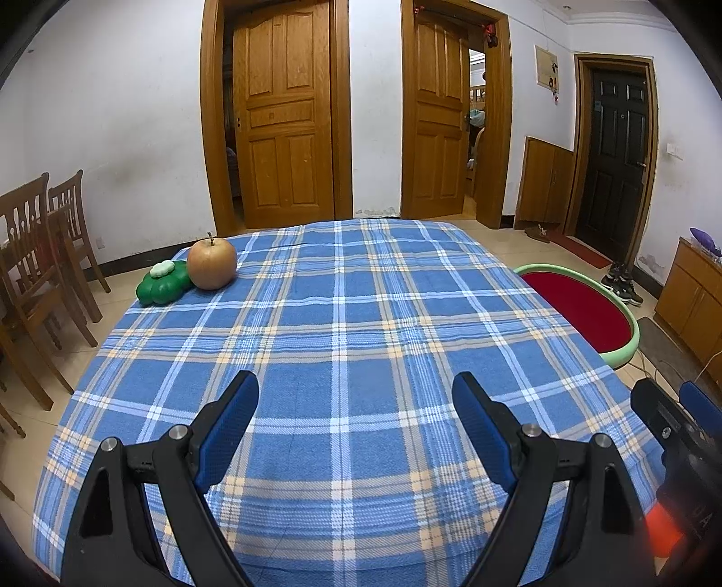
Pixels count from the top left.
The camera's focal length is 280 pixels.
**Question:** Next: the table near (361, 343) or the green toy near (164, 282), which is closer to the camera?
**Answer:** the table

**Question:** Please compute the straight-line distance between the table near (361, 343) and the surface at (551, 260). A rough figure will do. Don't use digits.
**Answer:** two hundred nine centimetres

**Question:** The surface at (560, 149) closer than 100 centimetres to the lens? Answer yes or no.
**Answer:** no

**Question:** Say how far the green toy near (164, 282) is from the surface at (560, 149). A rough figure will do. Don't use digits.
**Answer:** three hundred centimetres

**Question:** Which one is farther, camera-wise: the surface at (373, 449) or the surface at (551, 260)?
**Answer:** the surface at (551, 260)

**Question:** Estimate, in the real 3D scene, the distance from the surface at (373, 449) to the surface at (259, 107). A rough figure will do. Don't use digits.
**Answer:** two hundred twenty-nine centimetres

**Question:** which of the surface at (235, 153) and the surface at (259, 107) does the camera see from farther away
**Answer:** the surface at (235, 153)

